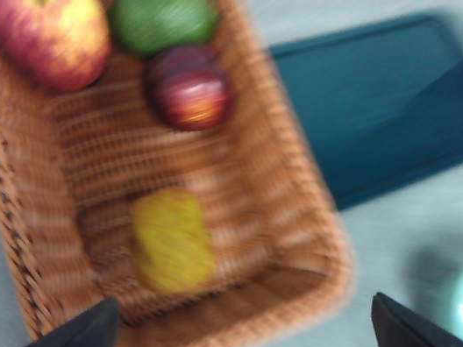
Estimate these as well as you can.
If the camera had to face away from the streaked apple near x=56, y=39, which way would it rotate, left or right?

Right

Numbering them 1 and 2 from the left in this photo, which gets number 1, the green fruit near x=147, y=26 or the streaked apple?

The streaked apple

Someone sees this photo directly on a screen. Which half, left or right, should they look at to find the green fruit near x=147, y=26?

Left

